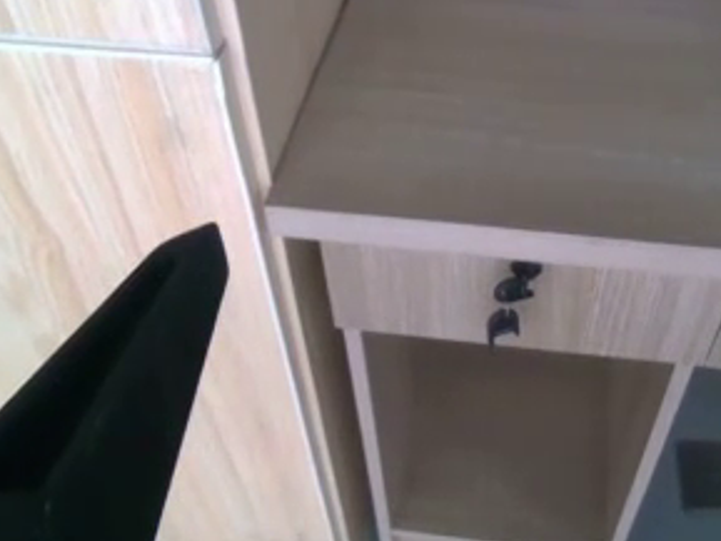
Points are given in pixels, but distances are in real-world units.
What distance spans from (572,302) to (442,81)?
7.55 inches

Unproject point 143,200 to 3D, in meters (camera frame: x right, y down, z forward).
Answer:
(-0.145, -0.046, 0.587)

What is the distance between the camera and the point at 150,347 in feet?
0.36

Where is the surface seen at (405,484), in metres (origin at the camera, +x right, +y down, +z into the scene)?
(0.059, 0.274, 1.041)

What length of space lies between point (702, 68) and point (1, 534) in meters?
0.62

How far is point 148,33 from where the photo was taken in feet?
1.60

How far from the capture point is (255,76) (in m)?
0.52

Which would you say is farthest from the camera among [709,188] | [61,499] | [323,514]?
[323,514]

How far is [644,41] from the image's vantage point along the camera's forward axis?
2.057 feet

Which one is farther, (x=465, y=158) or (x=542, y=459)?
(x=542, y=459)

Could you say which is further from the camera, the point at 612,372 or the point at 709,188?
the point at 612,372

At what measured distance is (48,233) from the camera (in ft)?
2.07

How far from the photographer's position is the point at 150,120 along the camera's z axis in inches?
20.94

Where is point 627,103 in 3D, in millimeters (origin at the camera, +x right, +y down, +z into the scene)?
(195, -121, 586)

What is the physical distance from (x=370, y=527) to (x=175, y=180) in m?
0.66

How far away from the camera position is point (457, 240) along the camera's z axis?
1.765 ft

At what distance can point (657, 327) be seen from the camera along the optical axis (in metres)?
0.57

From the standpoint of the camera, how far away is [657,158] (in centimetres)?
54.9

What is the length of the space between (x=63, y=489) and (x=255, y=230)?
0.50 metres

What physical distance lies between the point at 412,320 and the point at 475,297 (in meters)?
0.06

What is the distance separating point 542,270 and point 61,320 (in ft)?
1.34

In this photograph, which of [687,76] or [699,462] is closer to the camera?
[687,76]

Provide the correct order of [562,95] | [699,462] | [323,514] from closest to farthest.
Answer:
[562,95], [323,514], [699,462]
